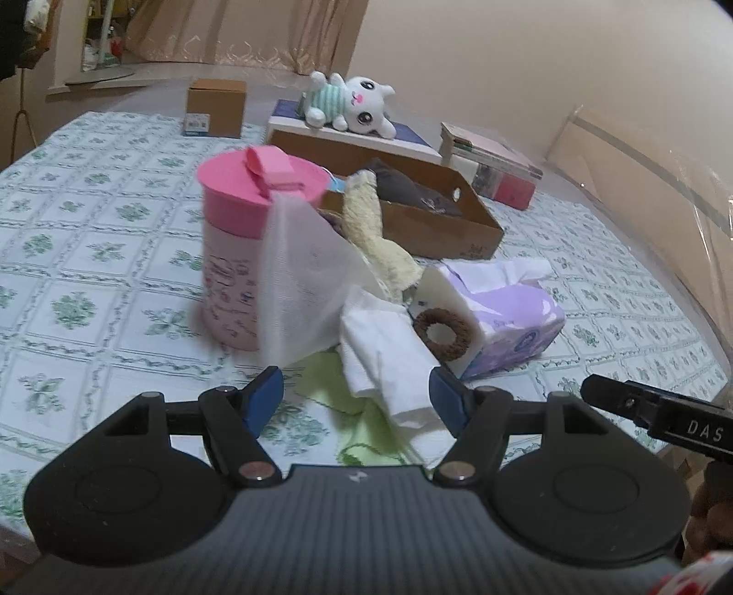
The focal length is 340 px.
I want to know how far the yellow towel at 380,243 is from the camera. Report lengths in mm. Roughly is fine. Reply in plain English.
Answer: 316 mm from the camera.
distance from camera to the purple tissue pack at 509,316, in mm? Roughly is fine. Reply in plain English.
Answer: 272 mm from the camera.
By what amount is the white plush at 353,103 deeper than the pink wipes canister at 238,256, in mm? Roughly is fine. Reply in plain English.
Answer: Roughly 371 mm.
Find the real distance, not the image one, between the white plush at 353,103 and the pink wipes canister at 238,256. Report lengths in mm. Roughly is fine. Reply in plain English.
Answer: Looks like 503 mm.
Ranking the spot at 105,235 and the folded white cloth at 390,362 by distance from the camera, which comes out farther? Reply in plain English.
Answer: I'd go with the spot at 105,235.
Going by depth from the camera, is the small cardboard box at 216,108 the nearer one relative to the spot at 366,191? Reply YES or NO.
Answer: NO
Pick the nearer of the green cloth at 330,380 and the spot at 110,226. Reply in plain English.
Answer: It's the green cloth at 330,380.
